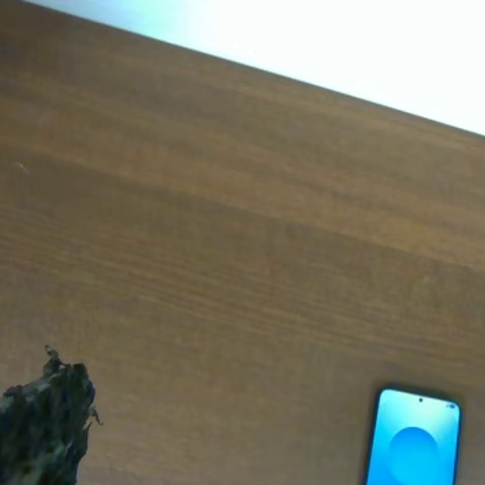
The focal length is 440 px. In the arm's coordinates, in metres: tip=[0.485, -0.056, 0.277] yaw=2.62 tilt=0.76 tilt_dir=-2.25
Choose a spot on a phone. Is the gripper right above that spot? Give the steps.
Phone: at (418, 418)
Where the gripper would land: (248, 379)
Error right in the picture ≈ 0.145 m
Error up in the picture ≈ -0.030 m
Picture right, in the arm's axes = (cos(yaw), sin(yaw)) = (cos(2.62), sin(2.62)) = (-0.867, 0.498)
Picture up, in the arm's axes = (-sin(yaw), cos(yaw)) = (-0.498, -0.867)
Move = error right * picture right + error up * picture up = 0.145 * (-0.867, 0.498) + (-0.030) * (-0.498, -0.867) = (-0.111, 0.098) m
New position = tip + move = (0.485, -0.056) + (-0.111, 0.098) = (0.374, 0.042) m
Distance to move = sqrt((-0.111)^2 + 0.098^2) = 0.148 m
Lined up (within 0.02 m)? 0.148 >= 0.02, so no
